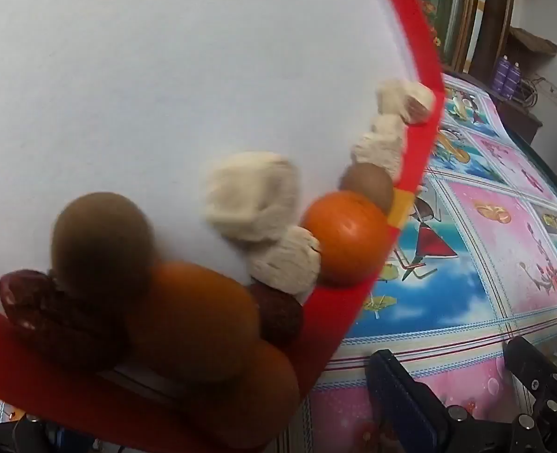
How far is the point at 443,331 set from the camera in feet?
0.408

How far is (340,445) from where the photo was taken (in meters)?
0.085

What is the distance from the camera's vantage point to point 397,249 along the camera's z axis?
160 millimetres

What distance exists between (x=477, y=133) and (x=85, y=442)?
528 mm

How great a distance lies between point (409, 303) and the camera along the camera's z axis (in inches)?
5.29

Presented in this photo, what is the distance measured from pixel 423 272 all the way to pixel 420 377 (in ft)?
0.204

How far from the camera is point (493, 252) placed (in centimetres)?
17.1

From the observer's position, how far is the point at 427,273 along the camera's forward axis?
15.0 cm

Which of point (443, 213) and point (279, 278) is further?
point (443, 213)

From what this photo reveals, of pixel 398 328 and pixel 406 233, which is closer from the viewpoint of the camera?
pixel 398 328

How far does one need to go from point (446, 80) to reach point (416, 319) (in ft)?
1.679

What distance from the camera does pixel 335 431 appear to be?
3.51 inches

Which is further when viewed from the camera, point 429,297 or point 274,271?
point 429,297

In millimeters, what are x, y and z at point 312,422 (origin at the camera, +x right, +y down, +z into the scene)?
(15, 74, 91)

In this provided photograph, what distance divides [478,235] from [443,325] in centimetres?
9.6

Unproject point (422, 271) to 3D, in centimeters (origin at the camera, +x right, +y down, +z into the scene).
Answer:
(8.4, 2.3, 15.0)

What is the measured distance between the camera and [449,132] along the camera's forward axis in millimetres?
321
